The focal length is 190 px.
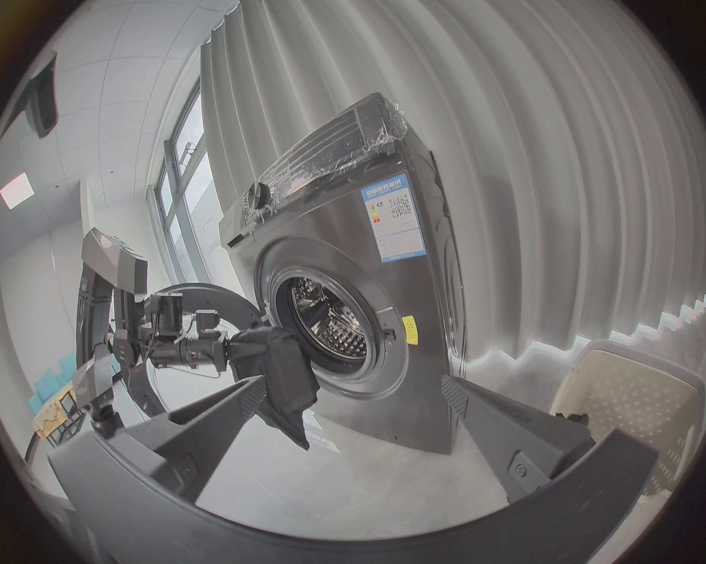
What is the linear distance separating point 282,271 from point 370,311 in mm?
225

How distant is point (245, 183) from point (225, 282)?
1.578 m

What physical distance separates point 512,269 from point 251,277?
2.723 feet

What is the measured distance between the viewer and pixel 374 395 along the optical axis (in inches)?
17.09

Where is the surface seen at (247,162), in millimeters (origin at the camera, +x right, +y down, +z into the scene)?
(-592, -668, 877)

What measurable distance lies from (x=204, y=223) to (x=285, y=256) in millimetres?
2289

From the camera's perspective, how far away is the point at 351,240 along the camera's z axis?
293mm

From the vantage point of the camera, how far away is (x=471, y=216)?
1.807 ft

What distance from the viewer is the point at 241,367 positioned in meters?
0.284

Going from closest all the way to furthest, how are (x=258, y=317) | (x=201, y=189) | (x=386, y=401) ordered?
(x=386, y=401), (x=258, y=317), (x=201, y=189)

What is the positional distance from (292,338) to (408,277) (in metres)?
0.224

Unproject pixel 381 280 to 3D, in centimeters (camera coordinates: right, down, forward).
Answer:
(4.4, -0.2, 29.6)

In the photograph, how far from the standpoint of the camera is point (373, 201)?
250mm

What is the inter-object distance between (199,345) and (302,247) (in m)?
0.253

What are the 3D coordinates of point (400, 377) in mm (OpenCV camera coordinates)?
(97, 194, 359)

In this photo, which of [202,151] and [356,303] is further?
[202,151]

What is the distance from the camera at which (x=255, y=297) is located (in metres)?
0.551

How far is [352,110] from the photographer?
0.212 m

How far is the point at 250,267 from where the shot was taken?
492 millimetres

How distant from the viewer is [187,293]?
392mm

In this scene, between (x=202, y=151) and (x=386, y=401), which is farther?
(x=202, y=151)

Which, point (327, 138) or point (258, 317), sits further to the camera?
point (258, 317)

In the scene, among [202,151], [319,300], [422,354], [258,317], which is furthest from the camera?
[202,151]
